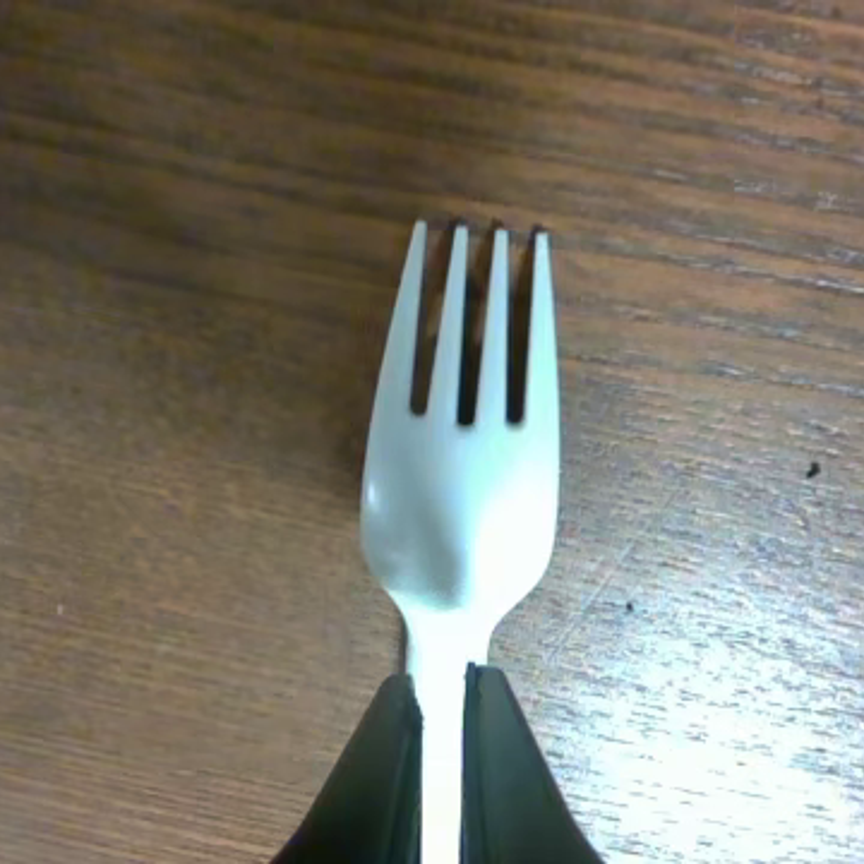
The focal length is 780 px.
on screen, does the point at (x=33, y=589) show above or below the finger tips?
Above
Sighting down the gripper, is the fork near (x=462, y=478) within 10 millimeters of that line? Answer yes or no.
No
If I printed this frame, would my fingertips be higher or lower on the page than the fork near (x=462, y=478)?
Lower
